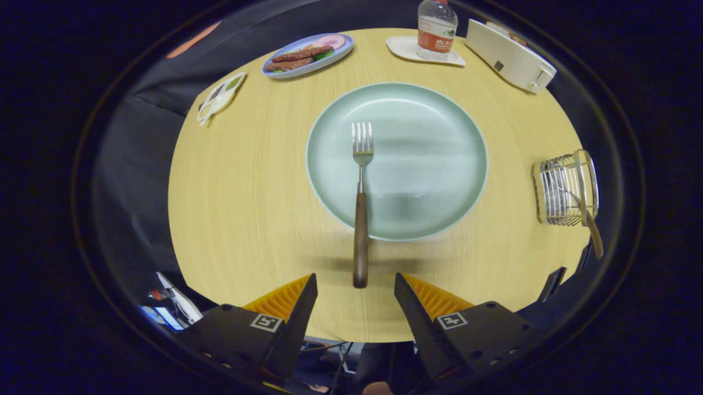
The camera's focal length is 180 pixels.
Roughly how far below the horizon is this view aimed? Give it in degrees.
77
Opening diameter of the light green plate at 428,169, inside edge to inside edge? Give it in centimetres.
20.6
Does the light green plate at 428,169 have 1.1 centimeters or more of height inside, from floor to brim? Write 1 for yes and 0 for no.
1
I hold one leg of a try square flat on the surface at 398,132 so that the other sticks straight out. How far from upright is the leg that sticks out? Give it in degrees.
2
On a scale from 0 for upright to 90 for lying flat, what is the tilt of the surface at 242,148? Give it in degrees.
90
